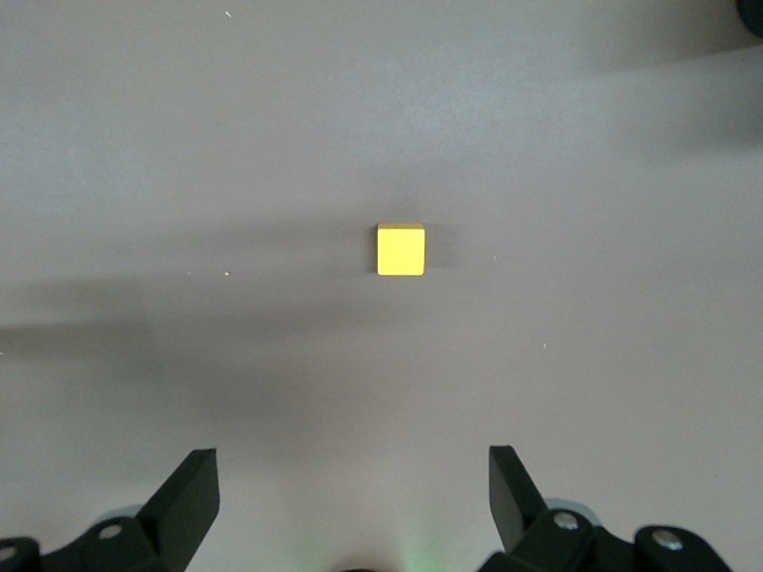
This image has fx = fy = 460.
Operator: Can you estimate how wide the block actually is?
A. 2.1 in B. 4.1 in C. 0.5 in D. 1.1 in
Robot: A.
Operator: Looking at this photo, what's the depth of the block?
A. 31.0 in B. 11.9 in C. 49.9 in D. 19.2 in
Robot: D.
